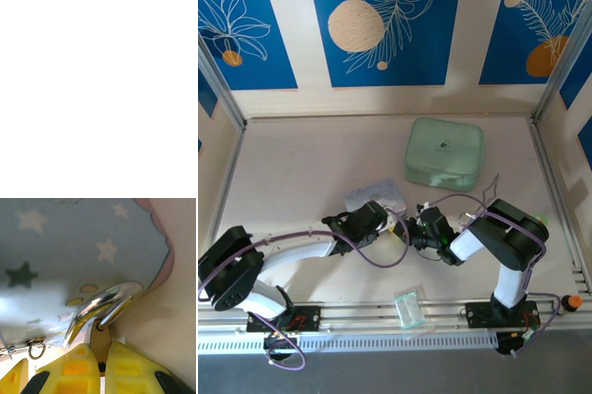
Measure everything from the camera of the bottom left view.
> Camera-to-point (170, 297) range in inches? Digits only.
2.4
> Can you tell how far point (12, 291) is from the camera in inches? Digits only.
1.9
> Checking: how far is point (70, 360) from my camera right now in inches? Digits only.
2.8
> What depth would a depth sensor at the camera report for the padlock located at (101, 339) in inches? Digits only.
3.6
